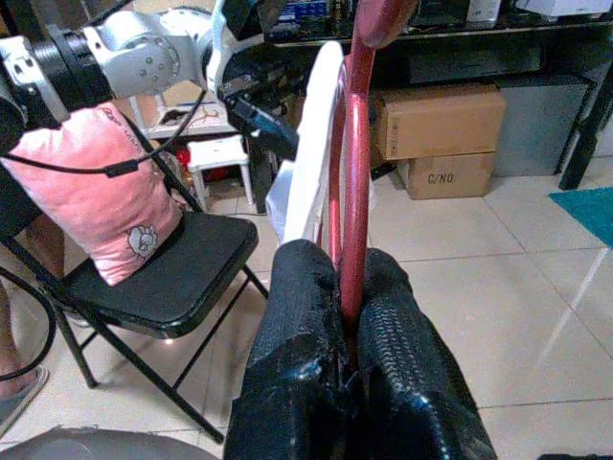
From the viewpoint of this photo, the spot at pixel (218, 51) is 30.5 centimetres away.
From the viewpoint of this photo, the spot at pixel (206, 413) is 101.8 centimetres away.
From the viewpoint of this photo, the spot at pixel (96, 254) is 85.9 centimetres away.
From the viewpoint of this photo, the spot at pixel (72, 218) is 80.1 centimetres away.
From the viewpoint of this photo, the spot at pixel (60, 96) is 30.8 centimetres away.
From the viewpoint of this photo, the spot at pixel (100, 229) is 83.2 centimetres away.
